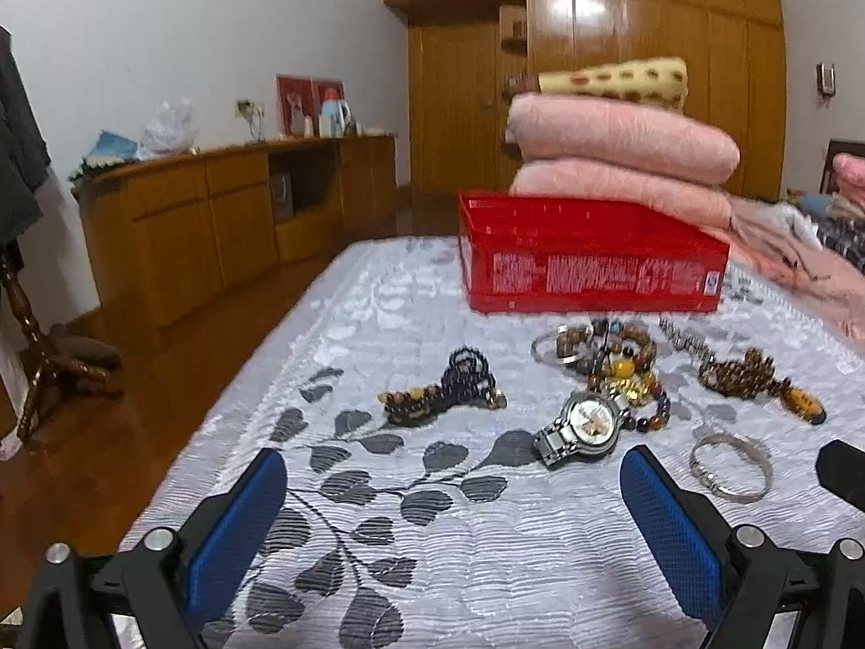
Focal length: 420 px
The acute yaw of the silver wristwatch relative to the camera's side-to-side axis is 17 degrees.
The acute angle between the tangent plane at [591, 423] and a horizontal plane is 34 degrees.
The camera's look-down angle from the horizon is 25 degrees.
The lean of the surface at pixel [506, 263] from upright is 1 degree.
